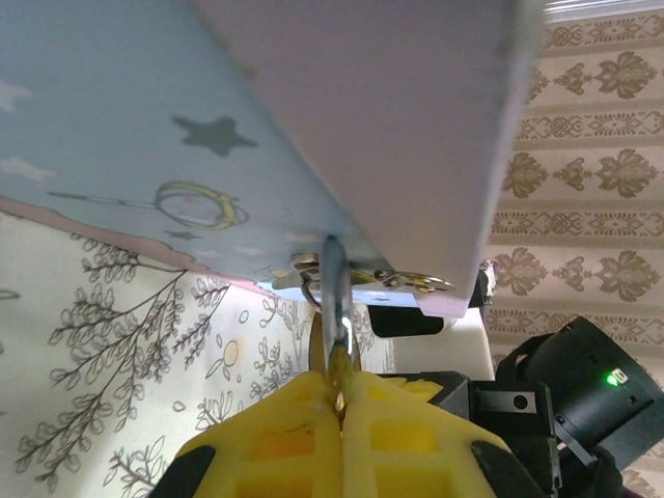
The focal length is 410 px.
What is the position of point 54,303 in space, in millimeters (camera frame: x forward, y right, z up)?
(76, -53, -10)

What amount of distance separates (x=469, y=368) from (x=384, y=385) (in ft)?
0.444

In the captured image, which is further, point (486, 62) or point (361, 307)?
point (361, 307)

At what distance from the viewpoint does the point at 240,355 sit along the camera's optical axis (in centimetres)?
14.3

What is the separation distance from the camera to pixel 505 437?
176 millimetres

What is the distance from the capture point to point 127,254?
92 mm

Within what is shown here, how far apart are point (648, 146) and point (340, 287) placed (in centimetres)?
65.1

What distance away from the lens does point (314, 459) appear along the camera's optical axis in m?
0.060

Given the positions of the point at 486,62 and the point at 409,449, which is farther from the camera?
the point at 409,449

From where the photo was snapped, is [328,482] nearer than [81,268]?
Yes

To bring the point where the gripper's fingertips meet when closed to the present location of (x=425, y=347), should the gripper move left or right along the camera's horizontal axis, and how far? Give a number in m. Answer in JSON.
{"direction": "right", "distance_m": 0.045}

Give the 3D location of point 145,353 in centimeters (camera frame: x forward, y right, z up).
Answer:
(9.9, -4.7, -2.6)

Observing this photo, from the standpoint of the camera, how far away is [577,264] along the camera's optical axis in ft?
1.819

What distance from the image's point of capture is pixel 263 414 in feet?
0.242

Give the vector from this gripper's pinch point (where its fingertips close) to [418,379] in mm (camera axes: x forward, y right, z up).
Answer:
(86, 35, -23)

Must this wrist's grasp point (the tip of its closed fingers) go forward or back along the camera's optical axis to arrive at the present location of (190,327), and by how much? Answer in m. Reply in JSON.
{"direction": "forward", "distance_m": 0.022}

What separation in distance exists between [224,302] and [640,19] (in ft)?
2.372

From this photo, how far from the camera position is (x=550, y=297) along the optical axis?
1.833ft

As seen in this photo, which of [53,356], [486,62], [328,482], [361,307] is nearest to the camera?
[486,62]

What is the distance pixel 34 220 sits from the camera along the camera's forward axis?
7.1cm

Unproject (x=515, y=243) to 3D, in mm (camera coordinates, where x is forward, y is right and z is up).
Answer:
(580, 259, 9)

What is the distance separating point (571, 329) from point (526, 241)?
36.9cm

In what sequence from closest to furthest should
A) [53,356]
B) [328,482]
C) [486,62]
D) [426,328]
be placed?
[486,62] < [328,482] < [53,356] < [426,328]

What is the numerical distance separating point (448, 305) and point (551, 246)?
0.511 metres

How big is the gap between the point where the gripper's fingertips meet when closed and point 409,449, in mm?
24

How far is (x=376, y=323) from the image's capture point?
0.695ft
